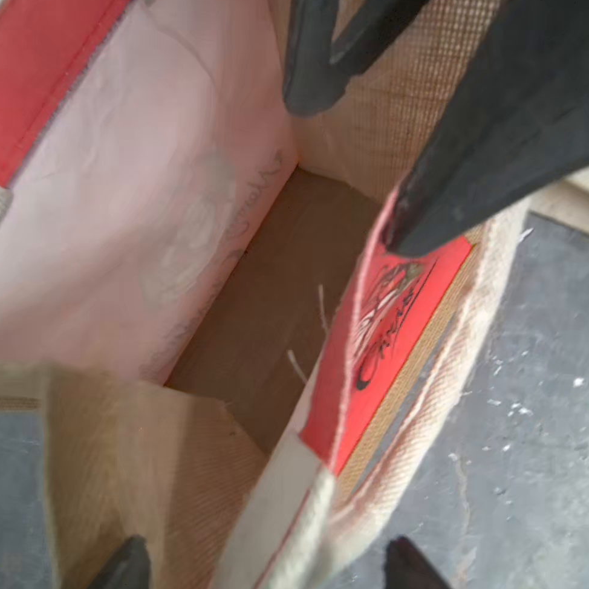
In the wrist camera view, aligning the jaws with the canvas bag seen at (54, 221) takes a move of 91 millimeters left and 46 millimeters up.
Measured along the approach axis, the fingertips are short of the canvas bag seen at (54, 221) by 107 millimeters.
